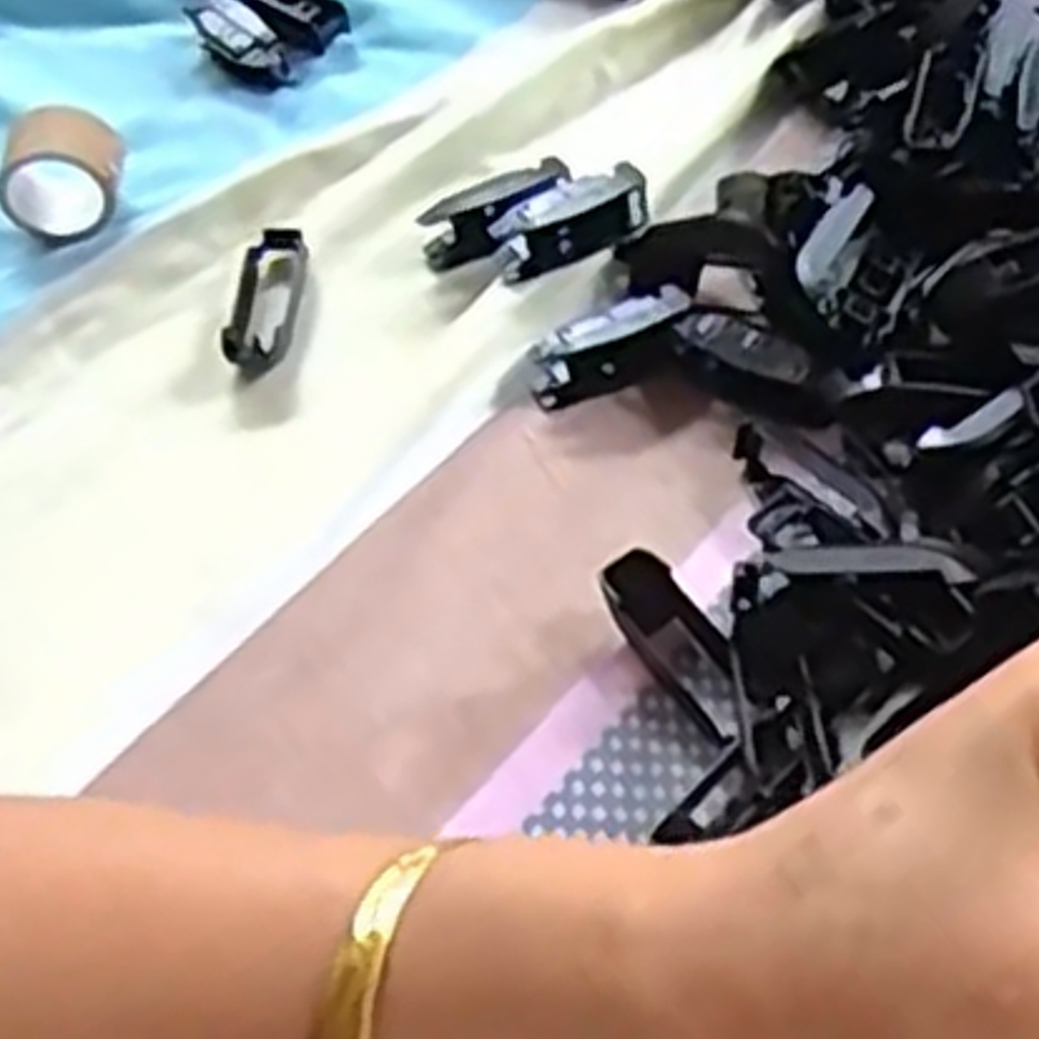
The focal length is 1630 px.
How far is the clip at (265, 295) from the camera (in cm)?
46.7
